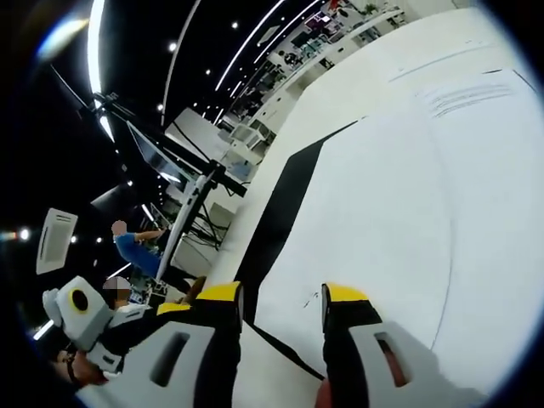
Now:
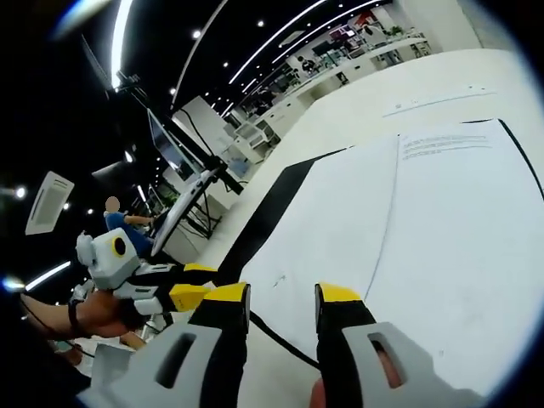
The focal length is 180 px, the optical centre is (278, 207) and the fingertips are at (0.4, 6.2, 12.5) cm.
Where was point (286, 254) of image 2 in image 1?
[313, 260]
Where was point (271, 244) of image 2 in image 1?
[290, 250]
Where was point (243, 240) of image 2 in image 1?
[257, 247]
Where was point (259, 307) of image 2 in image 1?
[289, 334]
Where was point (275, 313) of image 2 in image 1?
[312, 343]
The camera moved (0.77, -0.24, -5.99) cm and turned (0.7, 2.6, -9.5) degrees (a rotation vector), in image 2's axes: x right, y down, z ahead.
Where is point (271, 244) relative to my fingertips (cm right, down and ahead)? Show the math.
In image 1: (290, 250)
Lens distortion: small
Corrected for the turn = (290, 250) rotated by (-0.7, -2.6, 9.5) degrees = (274, 253)
Parallax in y = 253 − 244 = 9 px, too small to triangulate
Estimated depth ≈ 26.4 cm
Right of the camera = (x − centre x) × depth / focal length = (271 − 278) × 26.4 / 180 = -1.0 cm
Down from the camera = (y − centre y) × depth / focal length = (244 − 207) × 26.4 / 180 = 5.4 cm
From the fingertips = (right, down, depth) − fingertips = (-1.0, 5.4, 26.4) − (0.4, 6.2, 12.5) = (-1.4, -0.8, 13.9) cm
Between the fingers? no
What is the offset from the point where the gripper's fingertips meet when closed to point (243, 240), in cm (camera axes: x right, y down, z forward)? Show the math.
In image 1: (257, 247)
Lens distortion: small
Corrected for the turn = (257, 247) rotated by (-0.7, -2.6, 9.5) degrees = (242, 245)
Parallax in y = 245 − 240 = 5 px, too small to triangulate
Estimated depth ≈ 34.1 cm
Right of the camera ≈ -6.9 cm
Down from the camera ≈ 6.3 cm
From the fingertips = (right, down, depth) − fingertips = (-6.9, 6.3, 34.1) − (0.4, 6.2, 12.5) = (-7.3, 0.1, 21.6) cm
Between the fingers? no
